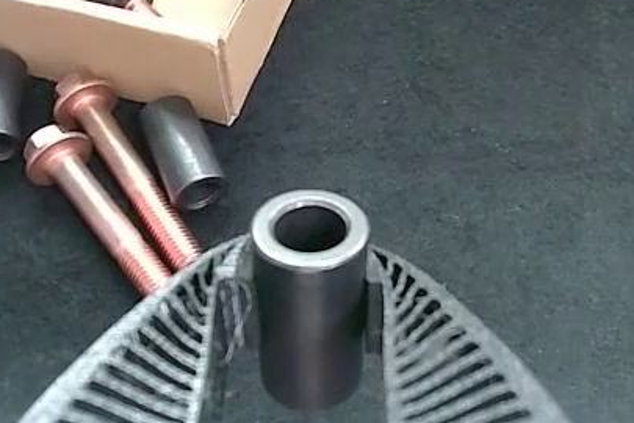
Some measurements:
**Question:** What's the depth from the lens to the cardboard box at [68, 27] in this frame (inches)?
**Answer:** Approx. 8.6 inches.

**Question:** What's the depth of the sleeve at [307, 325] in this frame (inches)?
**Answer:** Approx. 4.6 inches.

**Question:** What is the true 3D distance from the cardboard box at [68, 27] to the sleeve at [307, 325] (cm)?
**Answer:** Approx. 14.4 centimetres.

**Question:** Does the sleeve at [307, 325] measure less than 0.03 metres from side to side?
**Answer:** Yes.

